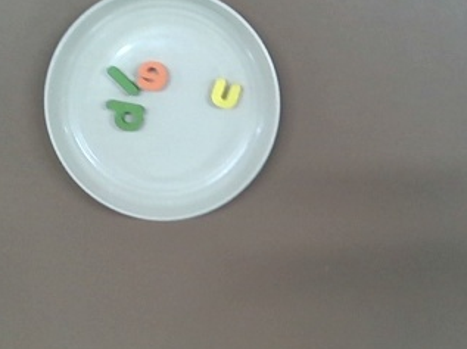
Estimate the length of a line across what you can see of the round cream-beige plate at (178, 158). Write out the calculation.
Actual span: about 20.0 cm
Opposite edges: (43, 103), (280, 103)
Span in the image = 280 - 43 = 237 px
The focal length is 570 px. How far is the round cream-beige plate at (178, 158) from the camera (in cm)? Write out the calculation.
Depth = focal length * actual span / span in the image = 570 * 20.0 / 237 = 48.1 cm
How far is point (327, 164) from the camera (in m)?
0.526
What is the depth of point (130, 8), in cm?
47.4
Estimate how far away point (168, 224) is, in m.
0.531
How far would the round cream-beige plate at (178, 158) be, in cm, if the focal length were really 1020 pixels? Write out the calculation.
Depth = focal length * actual span / span in the image = 1020 * 20.0 / 237 = 86.1 cm
